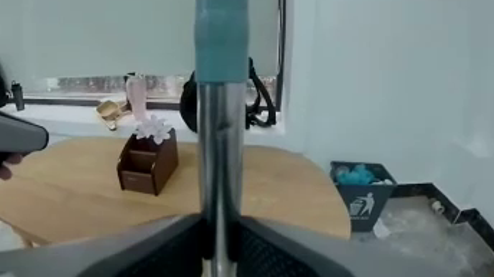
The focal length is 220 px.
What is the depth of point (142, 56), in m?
1.208
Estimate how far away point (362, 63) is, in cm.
84.5
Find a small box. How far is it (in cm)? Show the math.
Location: (147, 165)
Endpoints: (147, 138), (147, 193)
Span in pixels = 193 - 138 = 55 px
True span ≈ 13.9 cm
Distance = focal length * true span / span in pixels = 220 * 13.9 / 55 = 55.6 cm
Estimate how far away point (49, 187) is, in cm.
47.7
